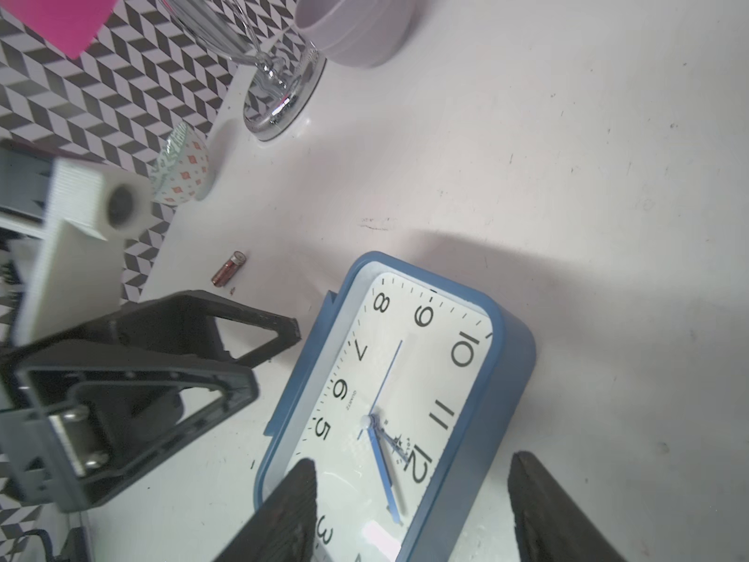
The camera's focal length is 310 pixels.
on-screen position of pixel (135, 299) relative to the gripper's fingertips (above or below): above
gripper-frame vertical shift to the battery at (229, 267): 1.5 inches down
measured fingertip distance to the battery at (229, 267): 11.2 inches
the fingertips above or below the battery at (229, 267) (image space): below
